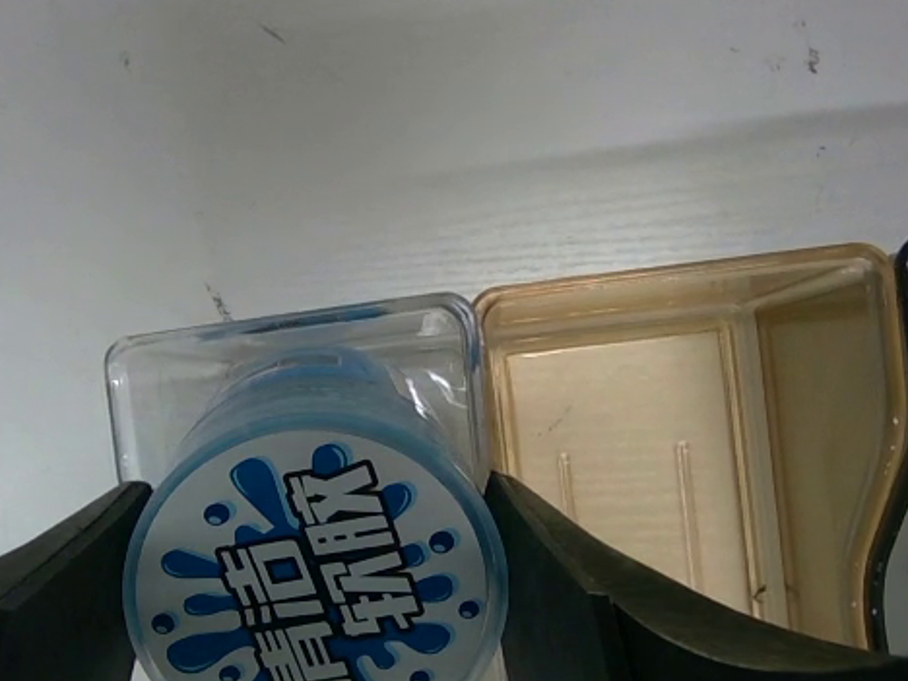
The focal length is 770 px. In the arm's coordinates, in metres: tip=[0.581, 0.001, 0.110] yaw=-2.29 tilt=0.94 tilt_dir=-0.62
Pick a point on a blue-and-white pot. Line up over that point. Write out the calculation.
Blue-and-white pot: pixel (313, 586)
Where the gripper would land: (322, 496)
Error right in the picture: about 0.005 m
Error up in the picture: about -0.012 m
Picture right, in the arm's axes = (cos(yaw), sin(yaw)) = (cos(-2.29), sin(-2.29)) = (-0.659, -0.752)
Picture up, in the arm's axes = (-sin(yaw), cos(yaw)) = (0.752, -0.659)
Move = error right * picture right + error up * picture up = 0.005 * (-0.659, -0.752) + (-0.012) * (0.752, -0.659) = (-0.012, 0.004) m
Target = tip + move = (0.581, 0.001) + (-0.012, 0.004) = (0.569, 0.005) m
Length of the move = sqrt((-0.012)^2 + 0.004^2) = 0.013 m
Lined up to begin with (within 0.02 m)? 0.013 < 0.02, so yes
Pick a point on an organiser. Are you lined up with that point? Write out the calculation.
Organiser: pixel (870, 451)
Where the gripper would land: (322, 496)
Error right in the picture: about 0.109 m
Error up in the picture: about 0.008 m
Picture right, in the arm's axes = (cos(yaw), sin(yaw)) = (cos(-2.29), sin(-2.29)) = (-0.659, -0.752)
Picture up, in the arm's axes = (-sin(yaw), cos(yaw)) = (0.752, -0.659)
Move = error right * picture right + error up * picture up = 0.109 * (-0.659, -0.752) + 0.008 * (0.752, -0.659) = (-0.066, -0.087) m
Target = tip + move = (0.581, 0.001) + (-0.066, -0.087) = (0.515, -0.086) m
Length of the move = sqrt((-0.066)^2 + (-0.087)^2) = 0.109 m
Lined up (within 0.02 m)? 0.109 >= 0.02, so no
